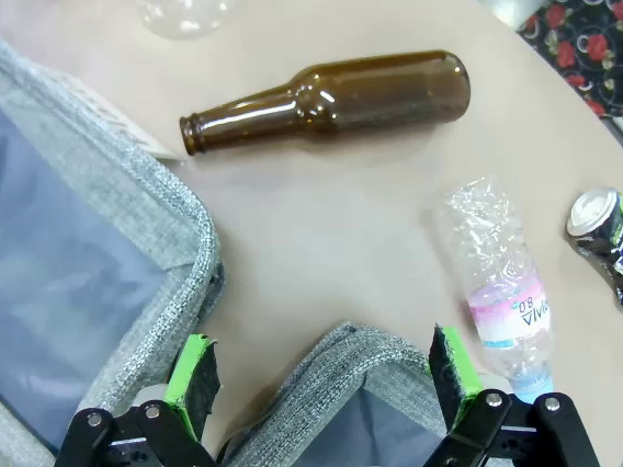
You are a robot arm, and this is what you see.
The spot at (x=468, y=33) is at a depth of 12.3 in.
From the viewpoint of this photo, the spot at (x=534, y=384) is 9.5 in away.
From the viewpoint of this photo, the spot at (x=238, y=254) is 10.1 in away.
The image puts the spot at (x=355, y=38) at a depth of 11.5 in.
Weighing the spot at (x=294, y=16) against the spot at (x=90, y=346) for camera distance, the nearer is the spot at (x=90, y=346).
